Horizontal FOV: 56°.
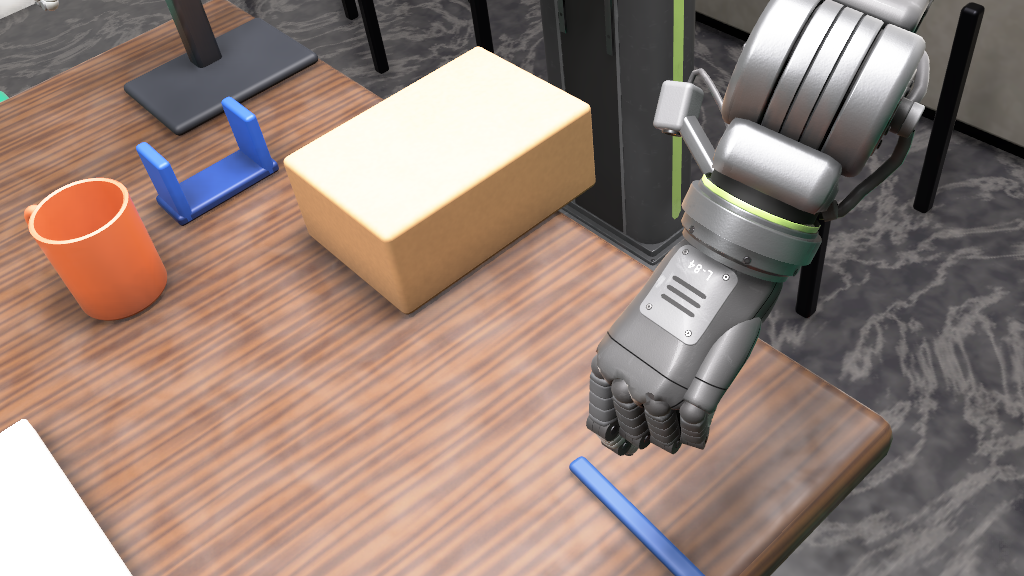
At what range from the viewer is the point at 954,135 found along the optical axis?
197.3 centimetres

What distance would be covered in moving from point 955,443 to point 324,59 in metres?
1.717

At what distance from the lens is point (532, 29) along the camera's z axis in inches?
95.92

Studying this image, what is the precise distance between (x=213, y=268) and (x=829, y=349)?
1122mm

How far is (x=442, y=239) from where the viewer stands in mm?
762

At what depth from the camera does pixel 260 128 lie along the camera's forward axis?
993mm

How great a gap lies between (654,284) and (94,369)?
0.523 m

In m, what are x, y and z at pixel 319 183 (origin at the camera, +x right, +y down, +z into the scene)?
(-0.154, -0.084, 0.774)

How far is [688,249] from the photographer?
458mm

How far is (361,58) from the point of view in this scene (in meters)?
2.433

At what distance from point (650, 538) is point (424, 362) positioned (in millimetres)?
230

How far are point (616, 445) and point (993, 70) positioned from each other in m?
1.622

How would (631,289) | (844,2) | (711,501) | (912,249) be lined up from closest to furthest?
(844,2) → (711,501) → (631,289) → (912,249)

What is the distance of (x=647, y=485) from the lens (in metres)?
0.651

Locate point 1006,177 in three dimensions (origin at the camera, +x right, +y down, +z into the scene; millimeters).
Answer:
(959, -214, 1870)

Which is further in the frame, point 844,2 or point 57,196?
point 57,196

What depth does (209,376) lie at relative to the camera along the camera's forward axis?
0.764 meters

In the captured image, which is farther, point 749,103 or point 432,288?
point 432,288

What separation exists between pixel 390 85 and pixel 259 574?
6.008 feet

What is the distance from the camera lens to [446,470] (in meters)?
0.678

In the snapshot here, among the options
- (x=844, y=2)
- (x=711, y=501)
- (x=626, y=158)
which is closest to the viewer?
(x=844, y=2)

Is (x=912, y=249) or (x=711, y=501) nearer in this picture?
(x=711, y=501)

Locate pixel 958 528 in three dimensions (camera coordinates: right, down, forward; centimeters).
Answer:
(63.9, 34.4, 138.2)
